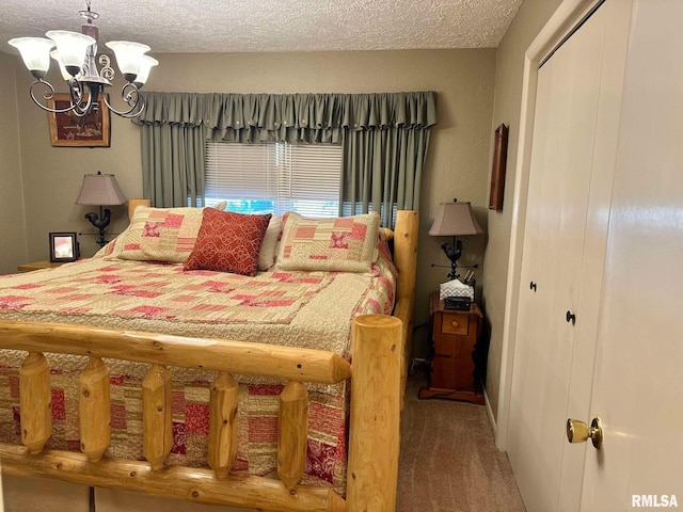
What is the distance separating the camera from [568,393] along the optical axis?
137 cm

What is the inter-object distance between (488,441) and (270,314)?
150cm

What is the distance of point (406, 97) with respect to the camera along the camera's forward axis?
3074 millimetres

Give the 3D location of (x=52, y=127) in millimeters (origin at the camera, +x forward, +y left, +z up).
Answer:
(3537, 2342, 1043)

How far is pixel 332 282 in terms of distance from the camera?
7.49 feet

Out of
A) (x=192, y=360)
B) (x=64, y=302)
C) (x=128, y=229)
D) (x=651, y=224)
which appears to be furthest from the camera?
(x=128, y=229)

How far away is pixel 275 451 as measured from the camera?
4.25ft

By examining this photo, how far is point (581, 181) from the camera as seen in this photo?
1.36 meters

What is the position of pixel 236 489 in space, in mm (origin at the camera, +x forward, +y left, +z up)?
(1252, 302, -669)

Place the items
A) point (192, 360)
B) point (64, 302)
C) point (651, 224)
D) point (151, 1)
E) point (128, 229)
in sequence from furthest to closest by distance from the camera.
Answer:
point (128, 229), point (151, 1), point (64, 302), point (192, 360), point (651, 224)

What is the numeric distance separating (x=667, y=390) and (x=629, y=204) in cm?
28

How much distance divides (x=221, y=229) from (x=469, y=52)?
2.09 meters

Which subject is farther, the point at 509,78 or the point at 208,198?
the point at 208,198

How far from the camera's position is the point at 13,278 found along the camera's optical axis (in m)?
2.11

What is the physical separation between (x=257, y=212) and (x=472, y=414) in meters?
2.11

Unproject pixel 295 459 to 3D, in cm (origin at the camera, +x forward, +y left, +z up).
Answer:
(121, 13, -57)

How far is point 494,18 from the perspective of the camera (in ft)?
8.36

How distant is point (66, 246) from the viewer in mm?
3414

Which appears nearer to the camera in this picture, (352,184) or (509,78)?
(509,78)

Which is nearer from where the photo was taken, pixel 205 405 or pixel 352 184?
pixel 205 405

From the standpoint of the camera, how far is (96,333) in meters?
1.25

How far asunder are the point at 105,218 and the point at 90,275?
1.46 meters

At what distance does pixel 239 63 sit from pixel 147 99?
0.76m
